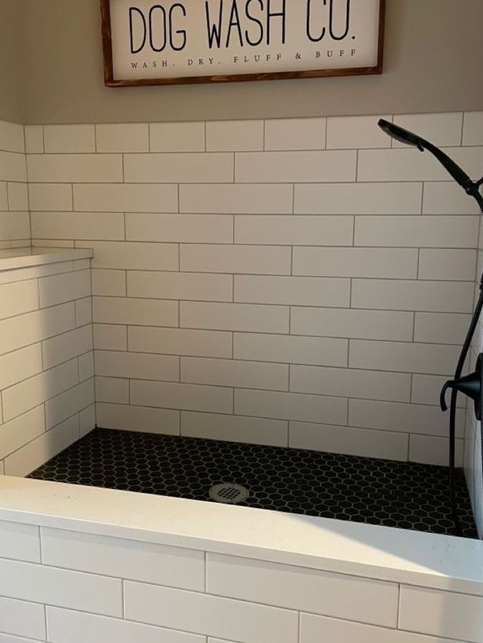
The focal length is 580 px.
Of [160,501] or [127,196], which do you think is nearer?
[160,501]

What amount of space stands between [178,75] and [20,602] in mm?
1422

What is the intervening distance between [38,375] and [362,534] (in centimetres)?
102

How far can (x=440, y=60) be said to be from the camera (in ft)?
5.04

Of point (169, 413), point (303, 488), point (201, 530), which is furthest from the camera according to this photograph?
point (169, 413)

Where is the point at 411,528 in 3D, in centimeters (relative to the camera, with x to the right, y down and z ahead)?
(40, 48, 137)

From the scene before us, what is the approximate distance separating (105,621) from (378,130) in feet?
4.52

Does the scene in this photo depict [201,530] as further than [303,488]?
No

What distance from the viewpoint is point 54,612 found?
1219mm

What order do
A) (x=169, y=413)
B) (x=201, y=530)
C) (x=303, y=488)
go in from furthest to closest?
(x=169, y=413)
(x=303, y=488)
(x=201, y=530)

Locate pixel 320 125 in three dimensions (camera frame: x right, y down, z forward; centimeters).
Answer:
(22, -56, 164)

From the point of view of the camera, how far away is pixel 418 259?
163cm

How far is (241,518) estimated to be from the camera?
1166 millimetres

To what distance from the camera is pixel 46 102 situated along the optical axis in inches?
72.7

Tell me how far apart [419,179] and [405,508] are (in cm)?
87

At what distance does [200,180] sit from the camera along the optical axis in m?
1.76

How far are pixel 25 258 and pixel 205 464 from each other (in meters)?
0.77

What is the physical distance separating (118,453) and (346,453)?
692 mm

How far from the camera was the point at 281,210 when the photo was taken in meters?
1.71

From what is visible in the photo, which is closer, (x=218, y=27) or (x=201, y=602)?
(x=201, y=602)

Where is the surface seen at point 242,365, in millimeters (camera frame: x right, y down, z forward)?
(4, 138, 1822)

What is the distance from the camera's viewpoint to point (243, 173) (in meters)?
1.72

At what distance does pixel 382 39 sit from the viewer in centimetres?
154
